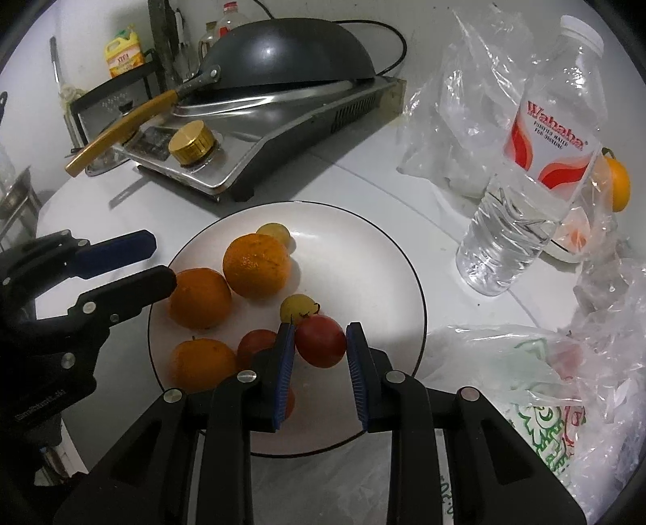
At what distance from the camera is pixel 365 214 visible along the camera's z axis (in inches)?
9.20

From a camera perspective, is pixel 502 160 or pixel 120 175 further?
pixel 120 175

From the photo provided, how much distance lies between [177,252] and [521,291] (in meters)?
0.33

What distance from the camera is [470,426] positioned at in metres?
0.05

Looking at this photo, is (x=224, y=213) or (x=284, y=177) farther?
(x=284, y=177)

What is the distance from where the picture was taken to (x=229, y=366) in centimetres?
11.6

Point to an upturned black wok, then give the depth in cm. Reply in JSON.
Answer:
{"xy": [283, 53], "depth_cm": 22.7}

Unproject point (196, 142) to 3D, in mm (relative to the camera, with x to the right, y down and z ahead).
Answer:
(-97, -94, 161)

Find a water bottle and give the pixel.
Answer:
(537, 162)

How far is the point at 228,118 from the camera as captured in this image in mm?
216

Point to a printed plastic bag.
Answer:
(525, 384)

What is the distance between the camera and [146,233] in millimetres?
121

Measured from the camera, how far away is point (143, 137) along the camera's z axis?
242 mm

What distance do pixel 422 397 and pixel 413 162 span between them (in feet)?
0.90

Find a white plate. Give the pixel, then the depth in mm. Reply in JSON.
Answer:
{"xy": [363, 250], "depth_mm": 176}

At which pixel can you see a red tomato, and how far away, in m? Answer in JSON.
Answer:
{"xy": [321, 341], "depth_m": 0.114}

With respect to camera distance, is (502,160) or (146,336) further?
(146,336)

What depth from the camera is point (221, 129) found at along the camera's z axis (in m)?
0.20

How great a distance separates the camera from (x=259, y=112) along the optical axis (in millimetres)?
215

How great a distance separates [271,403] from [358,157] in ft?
0.99

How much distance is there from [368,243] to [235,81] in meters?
0.26

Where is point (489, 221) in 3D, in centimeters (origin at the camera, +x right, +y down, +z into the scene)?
(11.9, -2.9, 14.3)
